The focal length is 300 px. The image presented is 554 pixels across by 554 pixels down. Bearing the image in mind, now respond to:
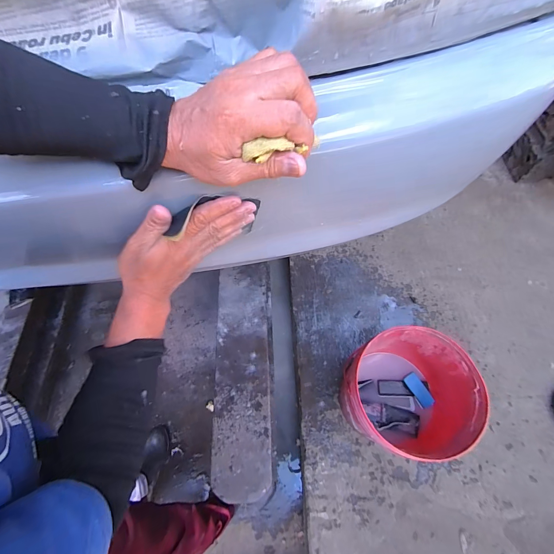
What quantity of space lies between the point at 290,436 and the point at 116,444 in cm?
93.0

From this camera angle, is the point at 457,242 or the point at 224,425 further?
the point at 457,242

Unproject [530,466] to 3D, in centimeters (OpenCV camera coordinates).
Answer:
(80.1, 59.9, 95.6)

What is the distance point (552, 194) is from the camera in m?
1.427

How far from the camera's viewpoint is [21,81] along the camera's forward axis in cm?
21.4

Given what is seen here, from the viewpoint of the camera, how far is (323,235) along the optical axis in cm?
42.0

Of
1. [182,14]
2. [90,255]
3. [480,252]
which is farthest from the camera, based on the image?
[480,252]

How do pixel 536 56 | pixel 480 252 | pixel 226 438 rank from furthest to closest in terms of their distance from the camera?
pixel 480 252 > pixel 226 438 > pixel 536 56

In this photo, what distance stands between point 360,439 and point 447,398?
1.018ft

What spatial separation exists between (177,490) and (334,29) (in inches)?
50.26

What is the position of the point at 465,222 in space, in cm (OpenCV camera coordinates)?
(84.5, -24.5, 135.5)

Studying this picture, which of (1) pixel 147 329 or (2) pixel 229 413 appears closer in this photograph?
(1) pixel 147 329

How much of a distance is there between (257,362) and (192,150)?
0.567m

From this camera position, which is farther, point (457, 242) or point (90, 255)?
point (457, 242)

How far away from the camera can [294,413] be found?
113.9 cm

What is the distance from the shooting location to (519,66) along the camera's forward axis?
11.23 inches

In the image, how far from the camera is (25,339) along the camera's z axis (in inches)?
35.72

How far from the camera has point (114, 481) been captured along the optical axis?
0.281 m

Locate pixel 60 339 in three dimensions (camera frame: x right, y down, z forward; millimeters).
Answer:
(-657, 189, 917)

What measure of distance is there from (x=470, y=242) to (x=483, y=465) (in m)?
0.847

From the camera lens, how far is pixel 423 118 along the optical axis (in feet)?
0.954

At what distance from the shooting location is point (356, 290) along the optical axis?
125.5 centimetres

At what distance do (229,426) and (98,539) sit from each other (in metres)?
0.441
